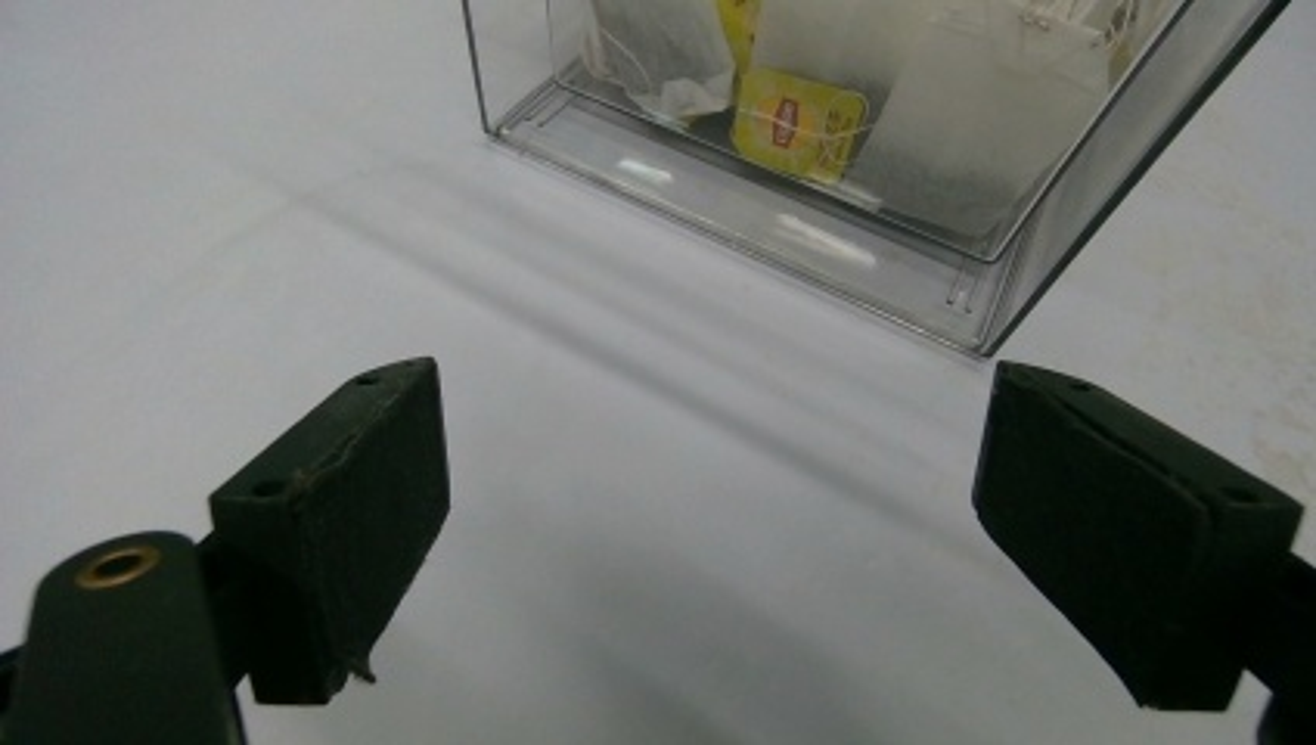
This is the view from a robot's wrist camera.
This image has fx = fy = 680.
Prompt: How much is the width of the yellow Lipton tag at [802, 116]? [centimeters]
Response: 3 cm

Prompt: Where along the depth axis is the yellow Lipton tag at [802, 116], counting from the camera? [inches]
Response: 7 in

